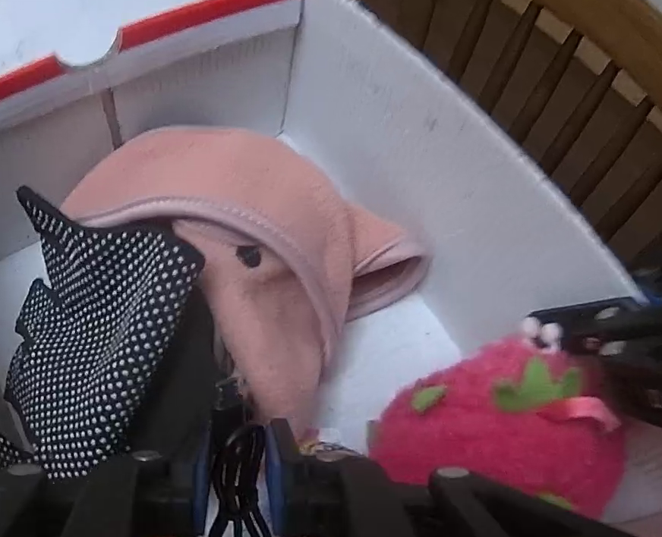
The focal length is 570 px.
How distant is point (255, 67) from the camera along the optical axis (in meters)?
0.256

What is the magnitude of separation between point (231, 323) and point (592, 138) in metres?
1.284

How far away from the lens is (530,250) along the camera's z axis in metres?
0.205

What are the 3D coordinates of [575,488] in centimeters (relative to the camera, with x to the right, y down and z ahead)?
(7.7, 6.5, 15.1)

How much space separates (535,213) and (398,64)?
0.266ft

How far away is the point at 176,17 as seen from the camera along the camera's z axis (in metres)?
0.210

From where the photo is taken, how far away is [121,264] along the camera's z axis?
17.9cm

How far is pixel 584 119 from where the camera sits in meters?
0.560

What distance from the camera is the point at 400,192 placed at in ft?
0.840

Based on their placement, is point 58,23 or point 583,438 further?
point 58,23

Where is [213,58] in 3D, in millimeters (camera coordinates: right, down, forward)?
(-49, -93, 232)

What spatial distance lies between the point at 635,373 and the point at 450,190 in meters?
0.122

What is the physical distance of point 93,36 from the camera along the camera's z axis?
1.096 ft

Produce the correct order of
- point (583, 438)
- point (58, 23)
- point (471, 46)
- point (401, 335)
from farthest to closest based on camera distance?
point (471, 46) → point (58, 23) → point (401, 335) → point (583, 438)

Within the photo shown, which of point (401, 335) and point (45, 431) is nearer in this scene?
point (45, 431)

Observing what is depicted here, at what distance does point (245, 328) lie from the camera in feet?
0.620

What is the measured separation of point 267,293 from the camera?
0.195 meters

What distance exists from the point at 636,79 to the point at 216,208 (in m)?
0.455

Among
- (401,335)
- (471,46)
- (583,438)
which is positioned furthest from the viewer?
(471,46)

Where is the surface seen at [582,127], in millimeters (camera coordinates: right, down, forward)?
(283, -158, 570)

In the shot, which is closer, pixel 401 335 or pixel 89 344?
pixel 89 344

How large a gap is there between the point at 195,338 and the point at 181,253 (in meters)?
0.031

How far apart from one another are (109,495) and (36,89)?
17.1 centimetres
